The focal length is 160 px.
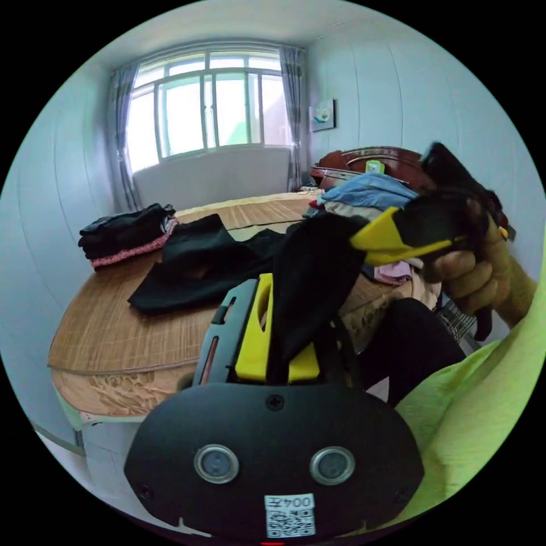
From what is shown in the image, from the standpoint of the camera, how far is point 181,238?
0.958 meters

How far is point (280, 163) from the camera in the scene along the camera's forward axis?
11.235 ft

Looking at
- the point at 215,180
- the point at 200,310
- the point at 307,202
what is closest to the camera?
the point at 200,310

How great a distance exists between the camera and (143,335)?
51.9cm

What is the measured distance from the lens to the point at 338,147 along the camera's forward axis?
2572 millimetres

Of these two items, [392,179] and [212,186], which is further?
[212,186]

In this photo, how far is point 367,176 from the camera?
104.7cm

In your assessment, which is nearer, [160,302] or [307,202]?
[160,302]

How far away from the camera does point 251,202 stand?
2252 millimetres

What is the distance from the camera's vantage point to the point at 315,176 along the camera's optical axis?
10.462 ft

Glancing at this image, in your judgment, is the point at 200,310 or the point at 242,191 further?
the point at 242,191

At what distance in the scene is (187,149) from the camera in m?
2.526

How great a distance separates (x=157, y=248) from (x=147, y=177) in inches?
118.38

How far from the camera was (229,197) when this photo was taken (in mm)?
3424

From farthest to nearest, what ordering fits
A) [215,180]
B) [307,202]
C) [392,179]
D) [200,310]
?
[215,180], [307,202], [392,179], [200,310]

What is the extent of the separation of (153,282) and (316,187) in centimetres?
340.8

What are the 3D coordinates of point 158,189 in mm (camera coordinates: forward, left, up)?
(2681, 2564, 1986)

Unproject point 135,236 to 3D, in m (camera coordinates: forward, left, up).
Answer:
(0.952, 1.089, 0.327)

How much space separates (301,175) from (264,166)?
100.7cm

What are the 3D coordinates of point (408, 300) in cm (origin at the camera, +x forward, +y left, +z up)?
(58.1, -62.0, -10.1)

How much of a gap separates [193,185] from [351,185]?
3348 millimetres

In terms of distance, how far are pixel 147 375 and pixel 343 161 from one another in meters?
3.848

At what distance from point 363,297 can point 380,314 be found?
0.416ft
